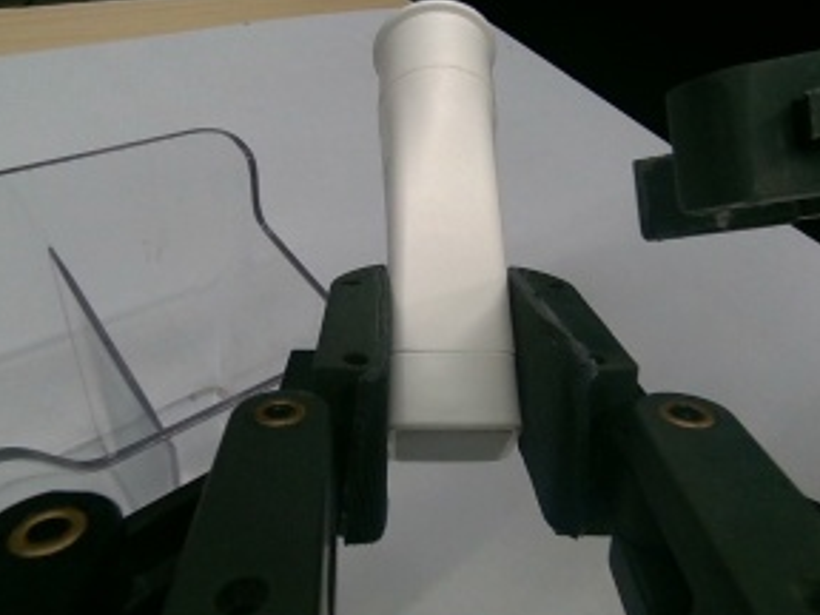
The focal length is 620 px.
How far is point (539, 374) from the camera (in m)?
0.088
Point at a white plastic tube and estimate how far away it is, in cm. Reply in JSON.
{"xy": [451, 408], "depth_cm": 9.1}
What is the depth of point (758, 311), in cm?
31.3
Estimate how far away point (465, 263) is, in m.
0.099
